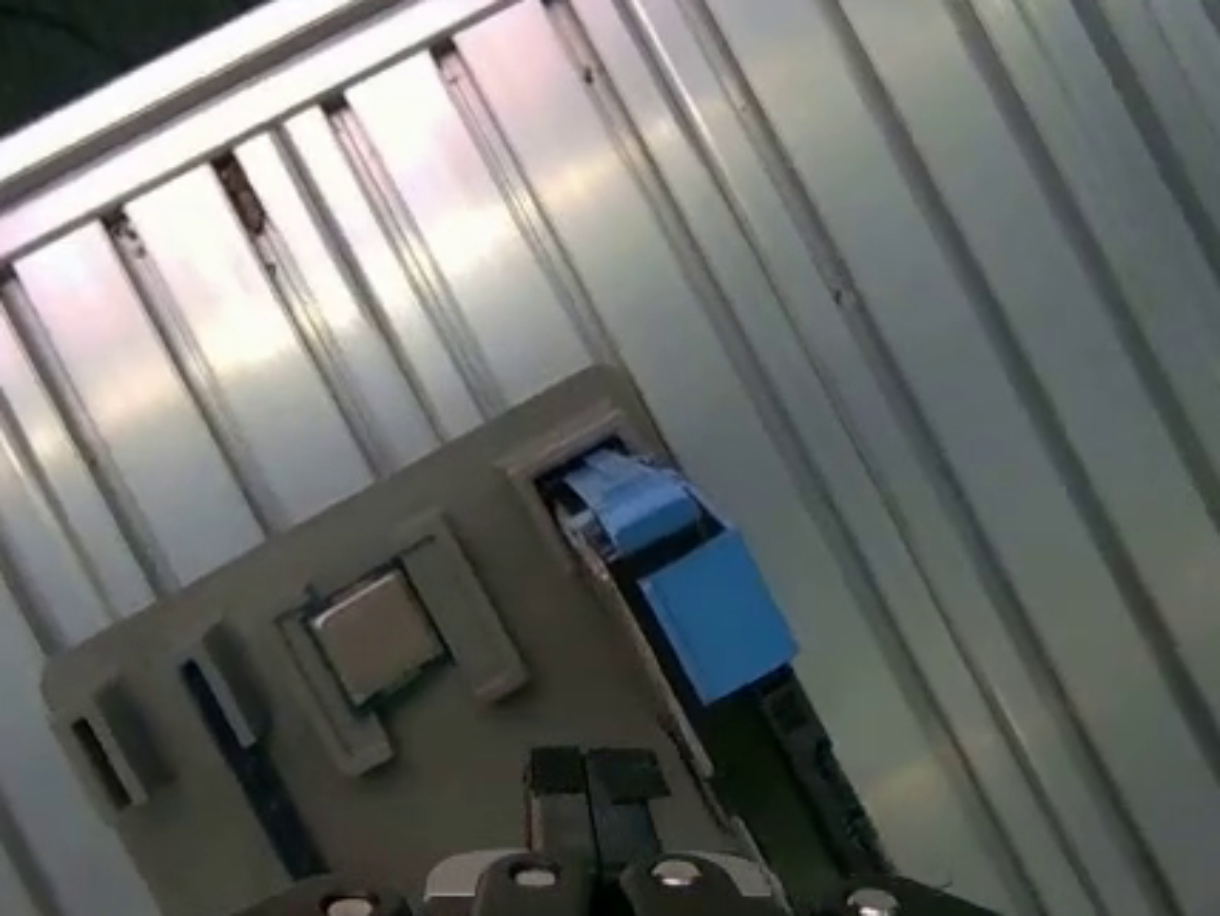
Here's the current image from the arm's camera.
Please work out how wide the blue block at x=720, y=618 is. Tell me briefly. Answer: I'd put it at 0.8 inches.
